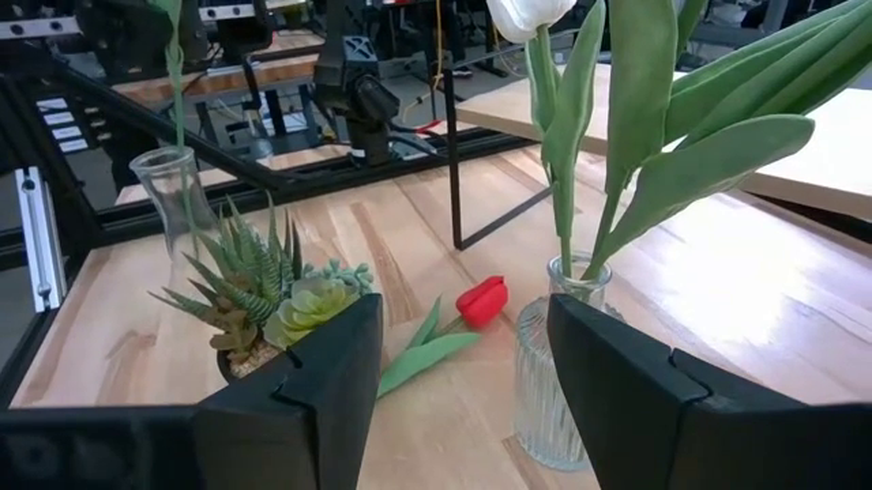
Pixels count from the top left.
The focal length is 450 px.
What lateral and vertical jog brings the TCP onto the line toward the white tulip? Round it. Answer: The end effector points straight at the white tulip after shifting 0.02 m to the right and 0.08 m up.
Along the line the hand is pointing, how far ahead of the fingertips does the white tulip lie? Round it. Answer: The remaining forward travel before the fingers are even with the white tulip is 0.10 m.
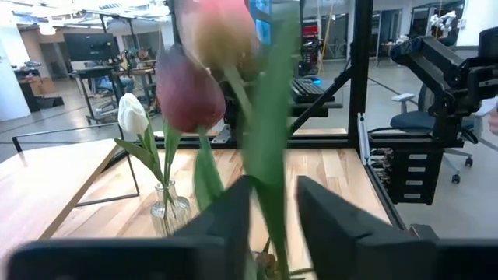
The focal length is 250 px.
What lateral and vertical jog brings the TCP onto the line toward the vase? Round it. Answer: The end effector points straight at the vase after shifting 0.14 m to the left and 0.18 m down.
Along the line the hand is pointing, how far ahead of the fingertips does the maroon tulip at (191, 99) lie? Round it. Answer: The remaining forward travel before the fingers are even with the maroon tulip at (191, 99) is 0.03 m.
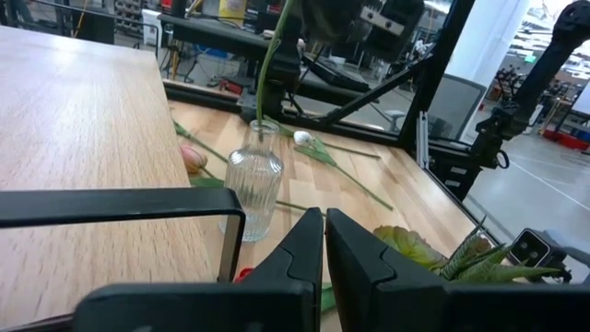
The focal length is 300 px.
Along the line the hand is pointing, how far ahead of the fingertips does the vase lie? Round it. Answer: The remaining forward travel before the fingers are even with the vase is 0.21 m.
